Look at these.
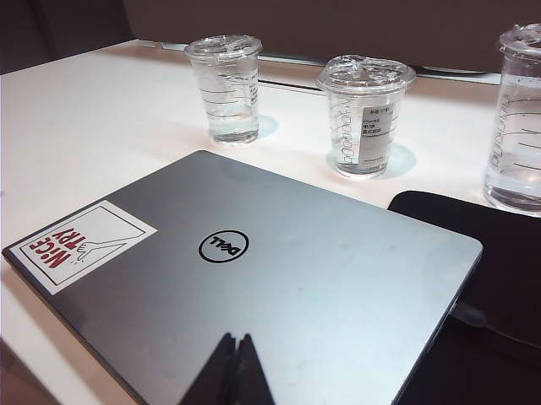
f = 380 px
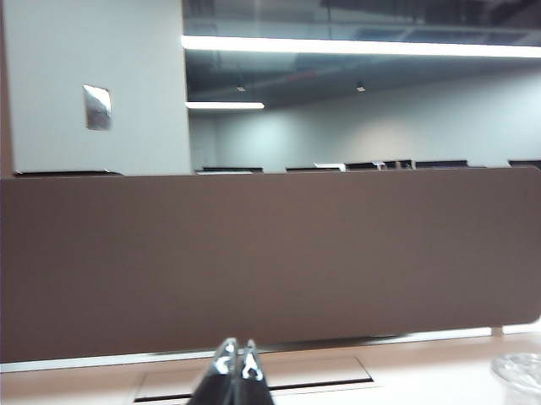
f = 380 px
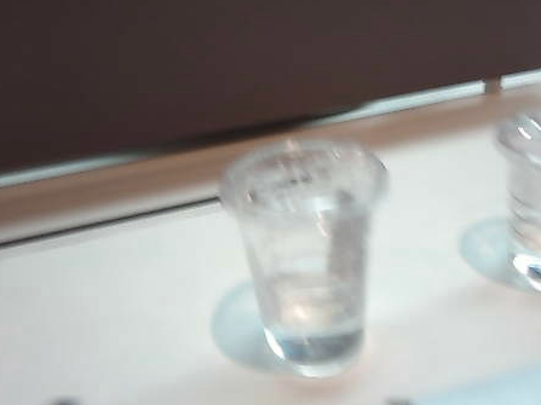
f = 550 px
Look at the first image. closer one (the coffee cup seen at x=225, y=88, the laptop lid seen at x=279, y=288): the laptop lid
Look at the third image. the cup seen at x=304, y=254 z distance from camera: 30 cm
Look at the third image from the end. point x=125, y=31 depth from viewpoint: 117 cm
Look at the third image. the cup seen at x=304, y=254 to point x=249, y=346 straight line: 11 cm
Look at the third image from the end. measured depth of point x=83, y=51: 112 cm
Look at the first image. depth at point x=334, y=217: 32 cm
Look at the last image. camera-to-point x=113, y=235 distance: 52 cm
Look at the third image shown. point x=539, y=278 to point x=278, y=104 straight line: 37 cm
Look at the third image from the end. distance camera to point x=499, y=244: 31 cm
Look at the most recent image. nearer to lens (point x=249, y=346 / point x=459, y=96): point x=249, y=346
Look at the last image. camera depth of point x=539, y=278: 39 cm
